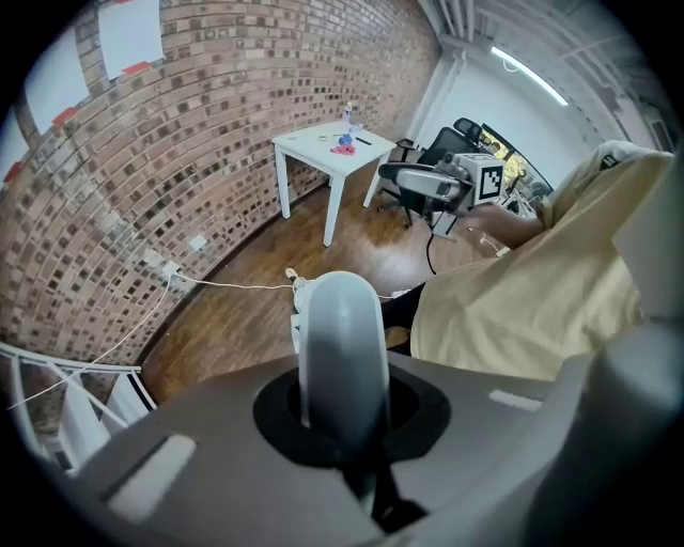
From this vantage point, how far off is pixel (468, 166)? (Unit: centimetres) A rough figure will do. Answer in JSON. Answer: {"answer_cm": 19}
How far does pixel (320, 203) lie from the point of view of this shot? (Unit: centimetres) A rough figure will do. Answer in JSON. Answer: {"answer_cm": 165}
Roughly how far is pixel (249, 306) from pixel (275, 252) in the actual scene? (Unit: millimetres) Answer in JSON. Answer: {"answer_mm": 482}
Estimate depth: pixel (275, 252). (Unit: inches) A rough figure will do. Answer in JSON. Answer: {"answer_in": 51}
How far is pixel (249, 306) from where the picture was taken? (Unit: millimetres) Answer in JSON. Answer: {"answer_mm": 1065}
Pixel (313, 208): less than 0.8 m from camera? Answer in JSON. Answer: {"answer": false}
